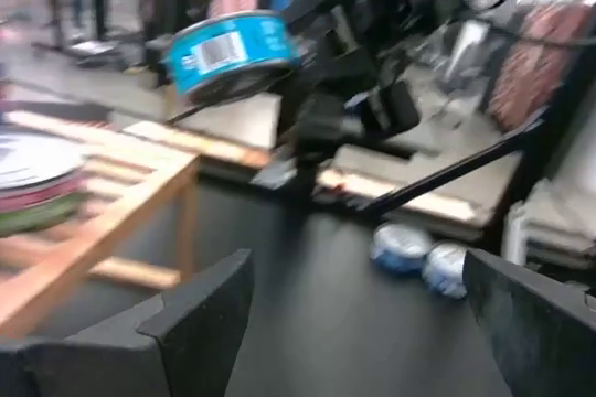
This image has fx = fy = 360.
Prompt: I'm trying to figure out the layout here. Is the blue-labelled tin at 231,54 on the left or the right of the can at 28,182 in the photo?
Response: right

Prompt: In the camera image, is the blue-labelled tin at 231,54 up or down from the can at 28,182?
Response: up

